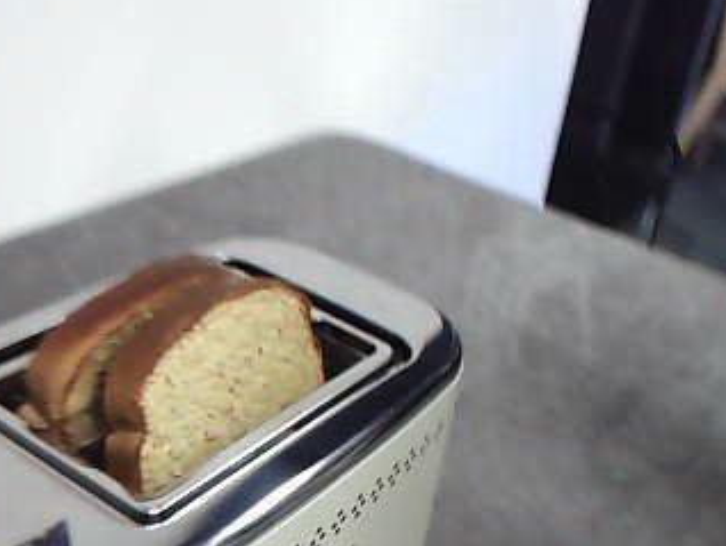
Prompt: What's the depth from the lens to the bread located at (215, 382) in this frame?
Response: 39.8 centimetres

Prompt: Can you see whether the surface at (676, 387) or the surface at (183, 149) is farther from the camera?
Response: the surface at (183, 149)

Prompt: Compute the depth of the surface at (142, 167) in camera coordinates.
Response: 99.3 centimetres

